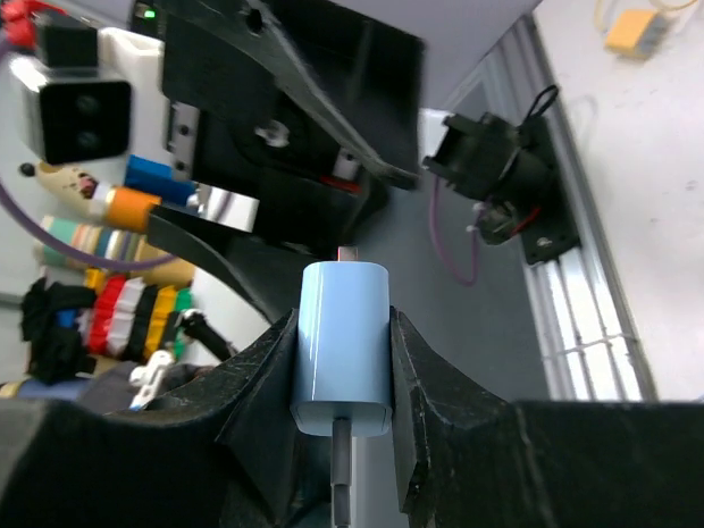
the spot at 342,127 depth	0.138 meters
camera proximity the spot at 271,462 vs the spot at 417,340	The spot at 271,462
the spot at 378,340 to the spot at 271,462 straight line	0.047 meters
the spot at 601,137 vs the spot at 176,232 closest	The spot at 176,232
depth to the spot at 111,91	0.204 meters
